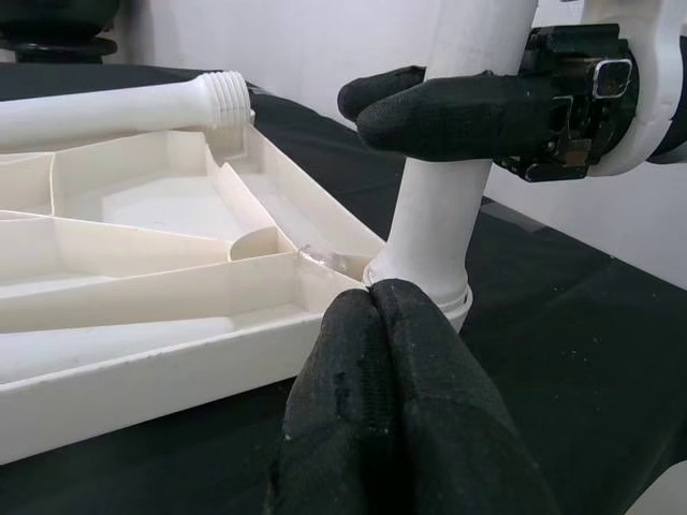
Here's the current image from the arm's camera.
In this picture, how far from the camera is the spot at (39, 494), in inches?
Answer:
6.0 in
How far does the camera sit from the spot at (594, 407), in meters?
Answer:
0.220 m
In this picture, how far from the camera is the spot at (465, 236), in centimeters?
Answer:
20.0 cm
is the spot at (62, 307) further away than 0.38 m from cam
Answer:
no
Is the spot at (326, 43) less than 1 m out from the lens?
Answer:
yes
